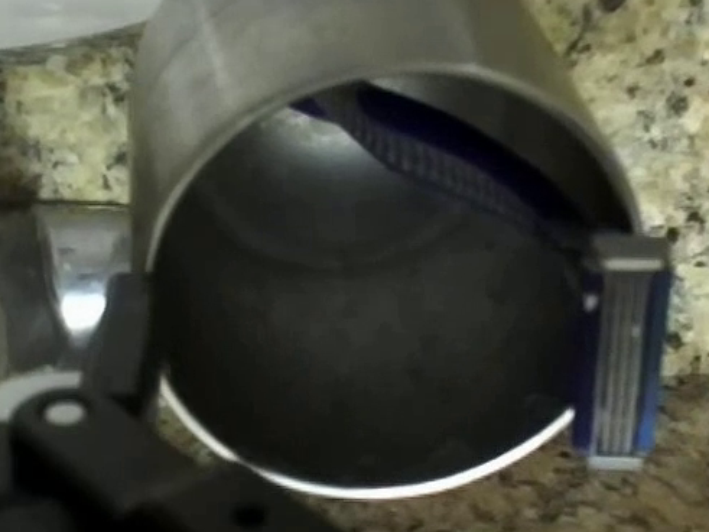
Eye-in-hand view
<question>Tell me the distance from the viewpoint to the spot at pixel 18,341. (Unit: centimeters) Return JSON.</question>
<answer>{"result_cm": 25.0}</answer>
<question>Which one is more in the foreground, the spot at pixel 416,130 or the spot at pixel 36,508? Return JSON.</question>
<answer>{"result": "spot at pixel 36,508"}</answer>
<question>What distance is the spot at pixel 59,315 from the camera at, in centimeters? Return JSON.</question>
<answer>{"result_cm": 26.5}</answer>
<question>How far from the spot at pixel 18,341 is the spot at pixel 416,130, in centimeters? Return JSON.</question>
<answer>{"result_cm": 12.1}</answer>
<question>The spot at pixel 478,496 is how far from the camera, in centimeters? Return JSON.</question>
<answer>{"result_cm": 28.6}</answer>
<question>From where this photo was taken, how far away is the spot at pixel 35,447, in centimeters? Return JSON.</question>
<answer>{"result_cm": 10.8}</answer>
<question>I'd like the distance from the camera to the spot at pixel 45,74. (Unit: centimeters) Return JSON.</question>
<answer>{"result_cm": 25.5}</answer>
